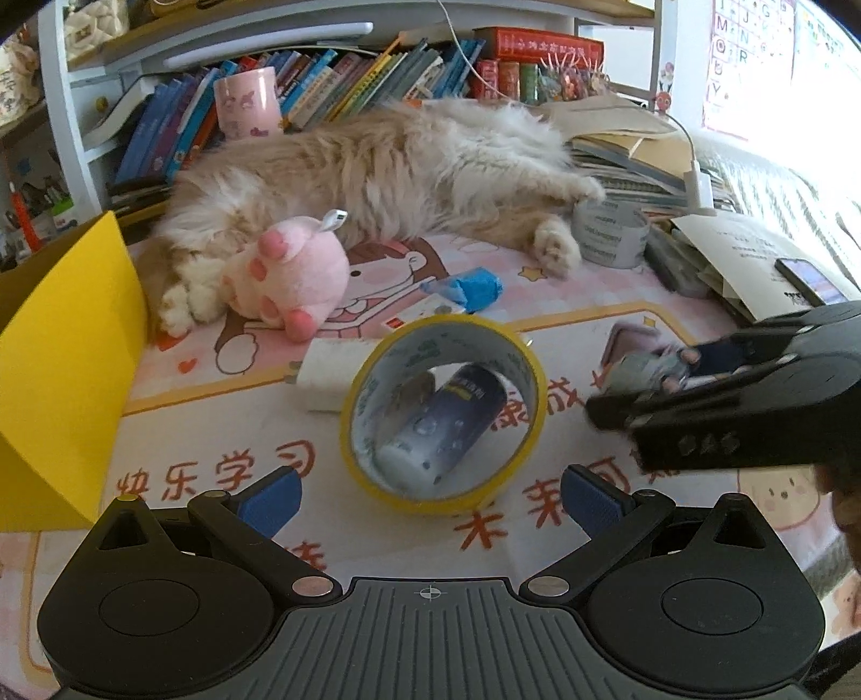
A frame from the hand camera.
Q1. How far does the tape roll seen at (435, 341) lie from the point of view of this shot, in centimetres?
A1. 18.7 centimeters

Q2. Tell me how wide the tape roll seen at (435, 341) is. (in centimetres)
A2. 7.7 centimeters

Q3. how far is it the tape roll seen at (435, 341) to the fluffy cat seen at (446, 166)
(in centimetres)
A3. 24.5 centimeters

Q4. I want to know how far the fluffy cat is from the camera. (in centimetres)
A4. 35.1 centimeters

